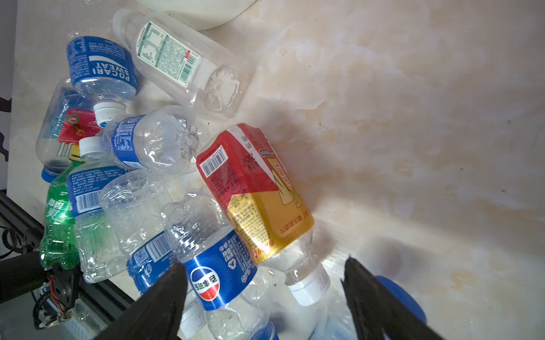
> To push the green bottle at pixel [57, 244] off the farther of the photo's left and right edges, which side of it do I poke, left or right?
Left.
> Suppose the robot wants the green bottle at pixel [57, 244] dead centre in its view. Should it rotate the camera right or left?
Left.
